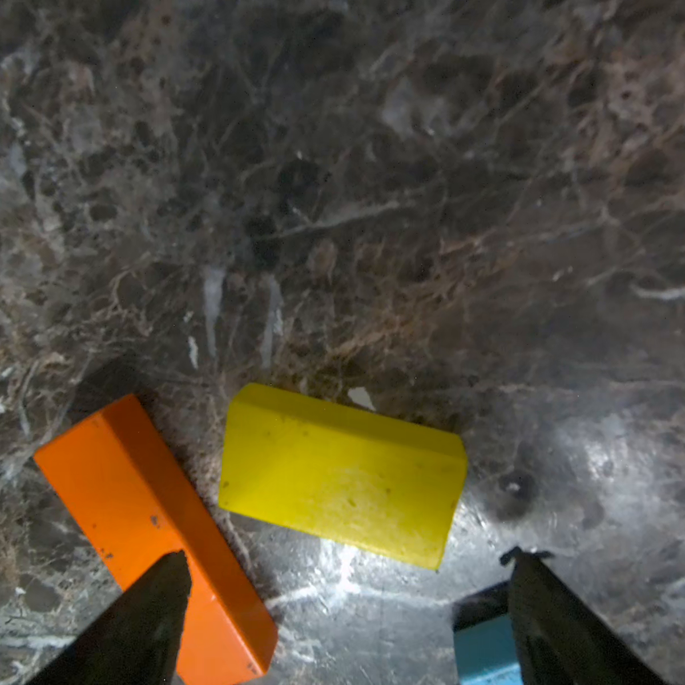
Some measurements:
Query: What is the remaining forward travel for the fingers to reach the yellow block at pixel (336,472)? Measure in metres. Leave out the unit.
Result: 0.011
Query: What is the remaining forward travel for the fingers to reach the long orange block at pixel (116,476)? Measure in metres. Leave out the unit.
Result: 0.018
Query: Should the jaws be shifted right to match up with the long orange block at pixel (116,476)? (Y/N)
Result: N.
